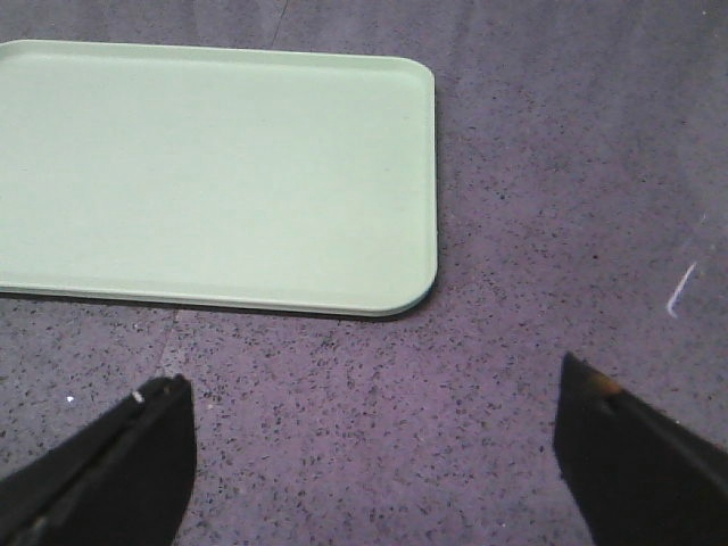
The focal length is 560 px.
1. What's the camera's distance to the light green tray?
0.376 meters.
